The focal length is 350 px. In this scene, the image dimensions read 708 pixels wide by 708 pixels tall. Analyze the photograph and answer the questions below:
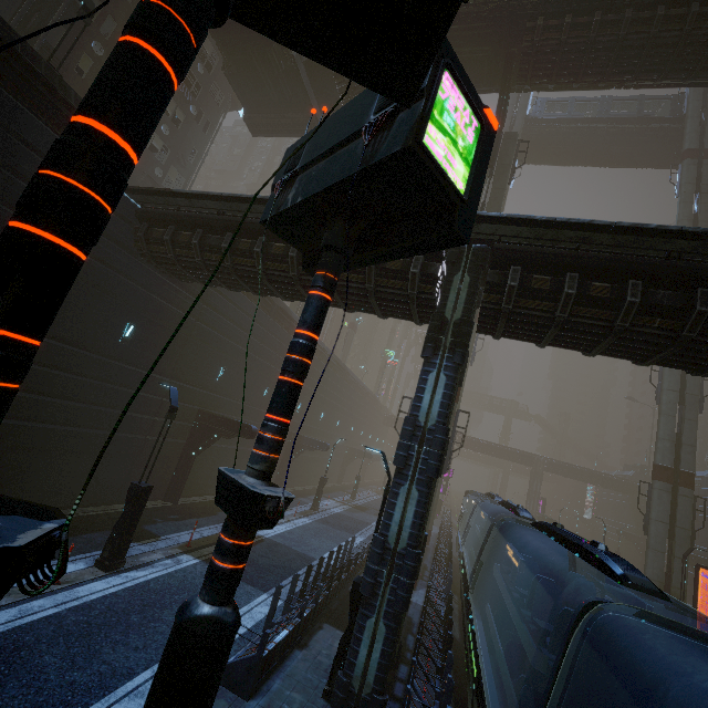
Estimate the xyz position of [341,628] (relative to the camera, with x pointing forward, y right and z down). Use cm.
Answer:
(1130, -41, 878)

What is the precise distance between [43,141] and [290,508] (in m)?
23.1

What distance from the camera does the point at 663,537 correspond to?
22938mm

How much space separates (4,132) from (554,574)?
19987 millimetres

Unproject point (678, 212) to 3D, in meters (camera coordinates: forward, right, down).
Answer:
(29.09, 26.68, -11.59)

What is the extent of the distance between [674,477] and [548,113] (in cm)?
3576

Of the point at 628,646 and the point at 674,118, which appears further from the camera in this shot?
the point at 674,118

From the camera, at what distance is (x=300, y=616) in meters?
9.68

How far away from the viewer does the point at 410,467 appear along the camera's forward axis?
8.91 metres

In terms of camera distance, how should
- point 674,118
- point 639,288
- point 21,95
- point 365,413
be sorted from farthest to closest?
point 365,413 > point 674,118 > point 21,95 > point 639,288

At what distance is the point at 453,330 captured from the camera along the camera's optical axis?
383 inches

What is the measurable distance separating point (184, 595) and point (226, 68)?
2942cm

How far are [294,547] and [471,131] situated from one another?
18.7 metres

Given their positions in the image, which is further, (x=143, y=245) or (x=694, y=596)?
(x=694, y=596)

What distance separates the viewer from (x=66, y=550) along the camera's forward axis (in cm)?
132

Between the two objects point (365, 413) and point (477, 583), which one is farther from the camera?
point (365, 413)

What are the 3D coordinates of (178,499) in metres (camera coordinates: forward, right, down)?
(18.41, -9.12, 7.56)

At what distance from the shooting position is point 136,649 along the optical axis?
7848 mm

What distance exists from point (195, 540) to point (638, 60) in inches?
1225

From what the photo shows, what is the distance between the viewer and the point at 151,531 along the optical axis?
14180 millimetres

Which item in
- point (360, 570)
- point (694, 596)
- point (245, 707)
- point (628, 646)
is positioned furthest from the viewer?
point (694, 596)

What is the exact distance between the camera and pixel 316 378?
33.5 metres

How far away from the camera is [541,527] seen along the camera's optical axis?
31.3 feet
